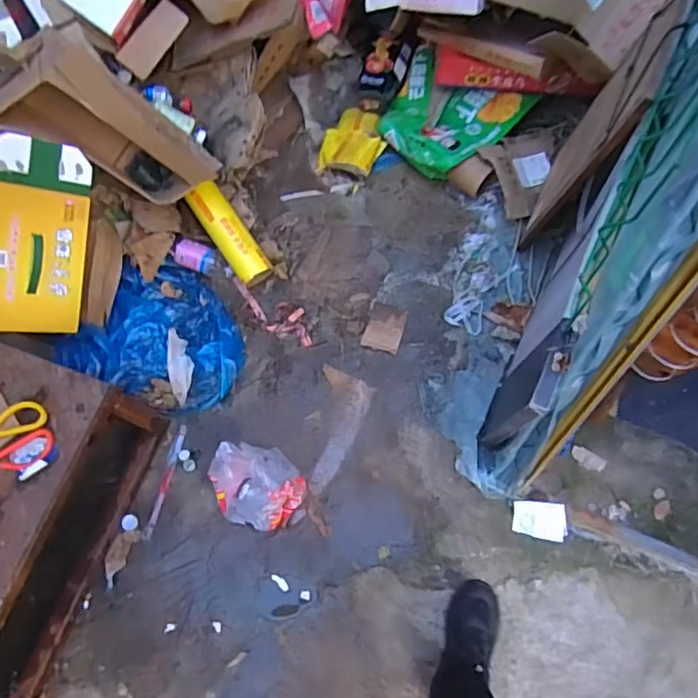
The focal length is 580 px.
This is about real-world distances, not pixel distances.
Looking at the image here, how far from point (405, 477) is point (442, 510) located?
108 mm

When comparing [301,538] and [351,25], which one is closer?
[301,538]

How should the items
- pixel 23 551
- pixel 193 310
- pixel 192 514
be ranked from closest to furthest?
pixel 23 551 → pixel 192 514 → pixel 193 310

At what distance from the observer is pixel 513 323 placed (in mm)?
1397

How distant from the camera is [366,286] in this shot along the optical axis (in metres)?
1.470

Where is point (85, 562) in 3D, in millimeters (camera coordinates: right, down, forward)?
(-571, 462, 1254)

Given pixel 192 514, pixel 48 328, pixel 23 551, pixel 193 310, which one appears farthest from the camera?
pixel 193 310

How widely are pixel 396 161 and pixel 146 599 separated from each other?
123.3 centimetres

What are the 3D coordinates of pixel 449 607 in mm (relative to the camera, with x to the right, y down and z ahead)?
(206, 531, 1186)

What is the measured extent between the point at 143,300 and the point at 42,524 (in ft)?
1.994

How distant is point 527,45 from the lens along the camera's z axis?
137.6cm

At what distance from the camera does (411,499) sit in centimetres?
129.5

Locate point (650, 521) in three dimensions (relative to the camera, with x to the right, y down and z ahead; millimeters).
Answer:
(659, 377, 1265)

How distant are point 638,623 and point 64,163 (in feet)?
4.769

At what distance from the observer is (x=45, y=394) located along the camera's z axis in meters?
1.076

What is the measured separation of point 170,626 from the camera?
123.2 cm

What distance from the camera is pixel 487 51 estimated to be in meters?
1.432

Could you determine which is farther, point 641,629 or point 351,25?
point 351,25

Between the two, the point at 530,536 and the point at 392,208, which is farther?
the point at 392,208

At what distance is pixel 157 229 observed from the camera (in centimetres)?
138.7

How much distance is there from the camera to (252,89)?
1393 millimetres

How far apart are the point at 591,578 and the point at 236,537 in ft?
2.511

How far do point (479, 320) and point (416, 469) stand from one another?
39.8 centimetres
